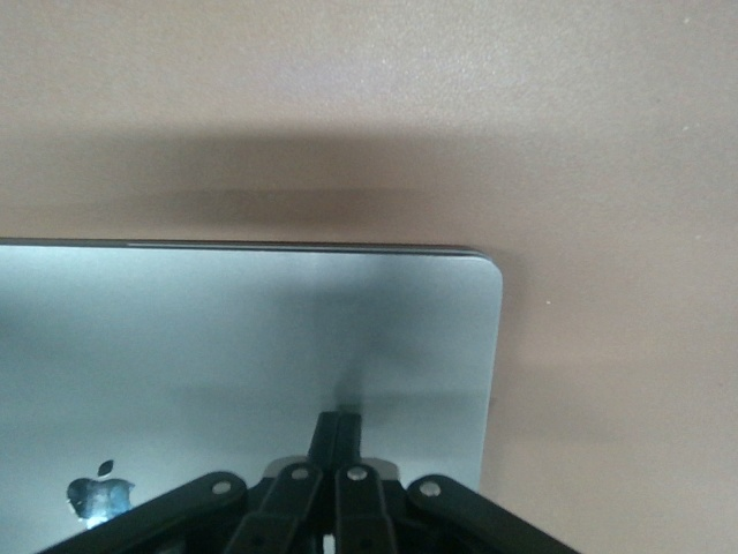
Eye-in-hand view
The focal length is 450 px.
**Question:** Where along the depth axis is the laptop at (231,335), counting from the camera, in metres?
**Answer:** 0.155 m

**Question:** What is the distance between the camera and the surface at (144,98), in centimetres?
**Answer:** 14.0 cm

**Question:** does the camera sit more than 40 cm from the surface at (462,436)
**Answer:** no

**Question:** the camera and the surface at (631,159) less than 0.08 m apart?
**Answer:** no

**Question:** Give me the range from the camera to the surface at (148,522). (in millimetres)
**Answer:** 97 mm

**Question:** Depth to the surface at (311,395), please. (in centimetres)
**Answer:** 16.3 cm

